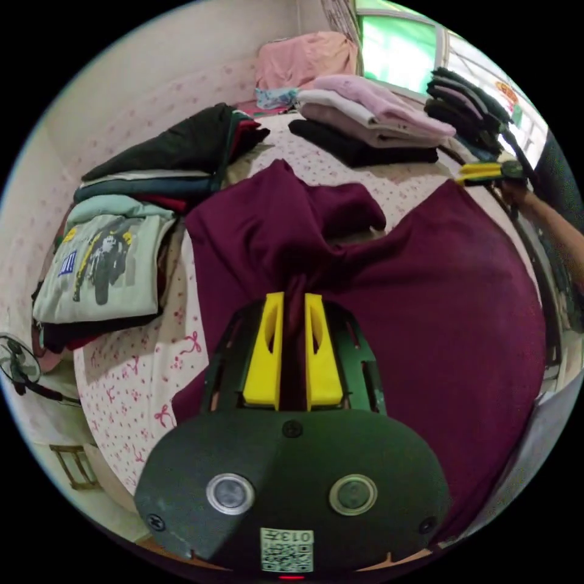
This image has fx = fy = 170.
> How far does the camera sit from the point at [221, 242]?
18.9 cm.
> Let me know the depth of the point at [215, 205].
Close to 21.1 cm.
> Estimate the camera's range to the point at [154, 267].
Approximately 14.9 cm.
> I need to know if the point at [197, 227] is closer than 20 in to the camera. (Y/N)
Y
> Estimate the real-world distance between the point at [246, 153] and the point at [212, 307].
Best guess: 39.3 cm.
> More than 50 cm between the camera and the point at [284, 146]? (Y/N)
N
